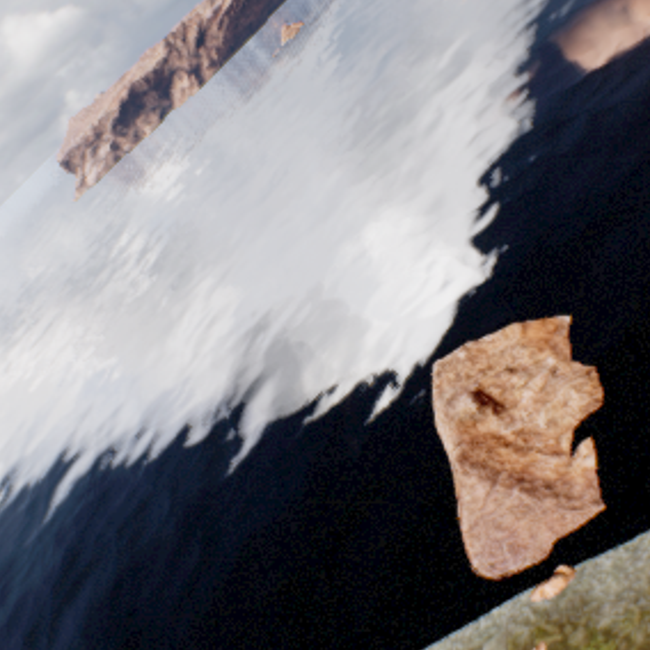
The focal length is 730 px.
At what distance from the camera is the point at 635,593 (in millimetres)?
26575

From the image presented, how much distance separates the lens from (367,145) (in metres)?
77.3

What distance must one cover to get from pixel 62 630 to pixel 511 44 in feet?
205

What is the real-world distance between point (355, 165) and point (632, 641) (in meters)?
57.9

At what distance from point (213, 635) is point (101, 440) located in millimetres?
35822

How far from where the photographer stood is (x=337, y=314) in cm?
5731

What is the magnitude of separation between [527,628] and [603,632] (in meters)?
3.50

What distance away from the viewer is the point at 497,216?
165 ft

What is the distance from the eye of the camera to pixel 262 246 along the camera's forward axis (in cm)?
7939

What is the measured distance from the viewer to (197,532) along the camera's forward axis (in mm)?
51080

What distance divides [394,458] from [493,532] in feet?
32.1

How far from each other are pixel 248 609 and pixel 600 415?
22.2 metres

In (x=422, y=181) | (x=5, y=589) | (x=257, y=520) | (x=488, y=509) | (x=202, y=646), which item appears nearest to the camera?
(x=488, y=509)

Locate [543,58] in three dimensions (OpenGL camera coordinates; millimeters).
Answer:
(18897, 23225, -61438)

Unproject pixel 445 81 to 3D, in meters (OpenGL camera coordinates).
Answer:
(12.44, 25.45, -73.88)

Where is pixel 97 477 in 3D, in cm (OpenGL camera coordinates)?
(-2098, -1371, -6913)

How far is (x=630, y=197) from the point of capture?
41.8 meters

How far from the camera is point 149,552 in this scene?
53.7 metres

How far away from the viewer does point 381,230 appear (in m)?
61.6

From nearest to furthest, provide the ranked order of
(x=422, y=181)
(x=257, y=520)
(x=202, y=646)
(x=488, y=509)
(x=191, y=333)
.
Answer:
(x=488, y=509), (x=202, y=646), (x=257, y=520), (x=422, y=181), (x=191, y=333)

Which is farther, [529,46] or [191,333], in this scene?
[191,333]

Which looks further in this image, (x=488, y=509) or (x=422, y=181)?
(x=422, y=181)

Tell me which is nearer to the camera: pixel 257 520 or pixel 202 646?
pixel 202 646
